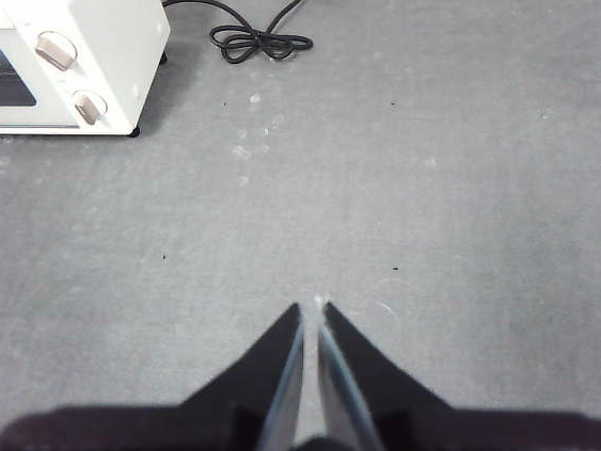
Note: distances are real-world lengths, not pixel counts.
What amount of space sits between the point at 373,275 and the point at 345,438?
15.82 inches

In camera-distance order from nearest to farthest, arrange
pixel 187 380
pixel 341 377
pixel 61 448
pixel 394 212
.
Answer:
pixel 61 448, pixel 341 377, pixel 187 380, pixel 394 212

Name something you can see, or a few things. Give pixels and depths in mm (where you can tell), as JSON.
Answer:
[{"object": "oven", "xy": [65, 47], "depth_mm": 478}, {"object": "cord", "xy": [256, 34]}]

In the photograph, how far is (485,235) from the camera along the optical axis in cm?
50.4

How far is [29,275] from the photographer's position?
518 millimetres

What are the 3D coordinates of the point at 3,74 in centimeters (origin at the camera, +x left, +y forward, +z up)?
(31.5, 52.1, 16.2)

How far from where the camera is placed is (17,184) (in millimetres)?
586

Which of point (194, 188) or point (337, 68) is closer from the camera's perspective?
point (194, 188)

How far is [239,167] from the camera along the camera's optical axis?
22.79 inches

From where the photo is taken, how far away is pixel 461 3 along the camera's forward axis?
2.367ft

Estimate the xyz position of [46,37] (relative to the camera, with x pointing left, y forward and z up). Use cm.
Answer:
(24.3, 46.9, 18.1)

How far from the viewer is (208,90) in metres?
0.66

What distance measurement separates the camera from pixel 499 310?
0.46 m

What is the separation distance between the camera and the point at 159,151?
0.60 meters

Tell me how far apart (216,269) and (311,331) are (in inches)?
4.77

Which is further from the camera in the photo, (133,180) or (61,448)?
(133,180)

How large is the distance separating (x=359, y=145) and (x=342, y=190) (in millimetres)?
71

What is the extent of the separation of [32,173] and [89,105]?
12.7cm
